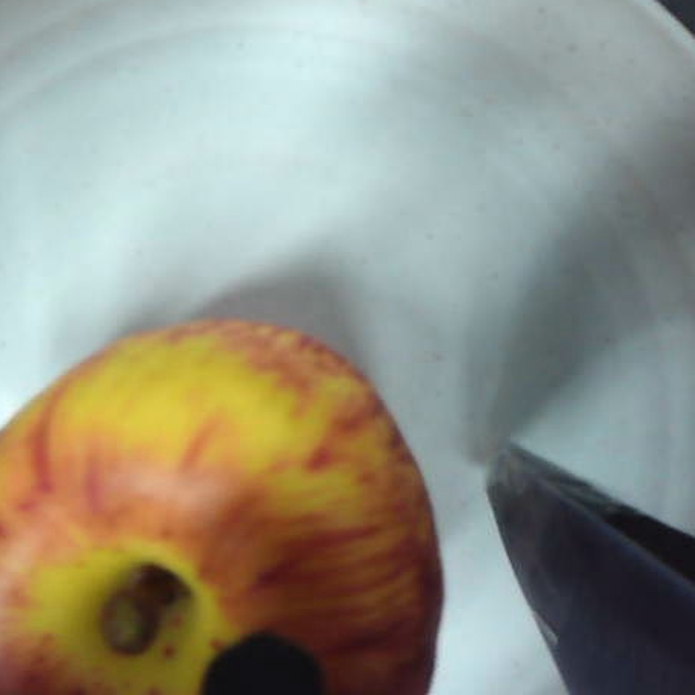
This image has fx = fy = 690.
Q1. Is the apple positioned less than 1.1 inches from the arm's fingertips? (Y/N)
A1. N

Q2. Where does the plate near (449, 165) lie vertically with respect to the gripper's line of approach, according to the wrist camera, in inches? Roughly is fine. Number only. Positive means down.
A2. -2

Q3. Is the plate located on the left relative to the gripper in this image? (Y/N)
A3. N

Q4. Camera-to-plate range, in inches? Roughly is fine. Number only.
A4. 5

